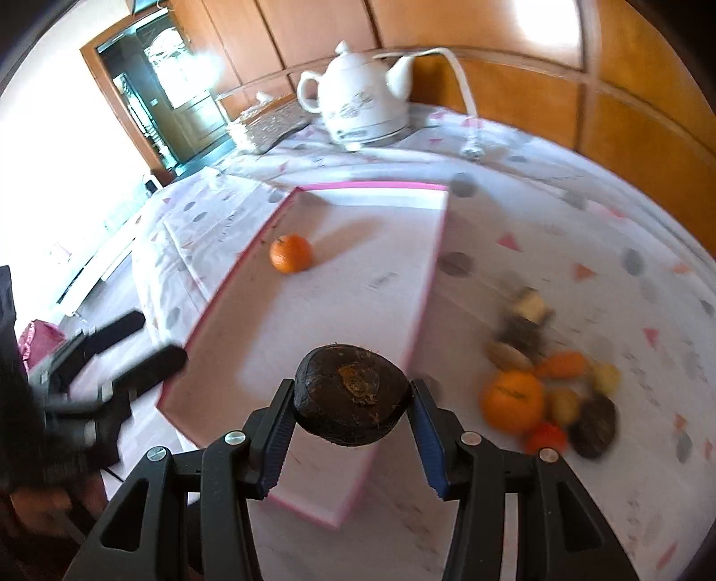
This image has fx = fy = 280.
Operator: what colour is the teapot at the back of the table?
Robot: White
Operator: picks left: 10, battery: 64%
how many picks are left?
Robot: 10 picks
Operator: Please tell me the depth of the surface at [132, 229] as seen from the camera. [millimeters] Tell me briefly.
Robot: 1727 mm, roughly.
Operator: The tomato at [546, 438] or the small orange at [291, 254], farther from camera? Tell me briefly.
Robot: Farther: the small orange
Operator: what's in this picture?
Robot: A gripper holds a dark rounded item over a white tray with a pink rim, with an orange fruit in the tray, a pile of fruit and vegetables to the right and a white teapot behind.
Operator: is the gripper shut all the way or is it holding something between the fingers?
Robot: Partly open, holding something
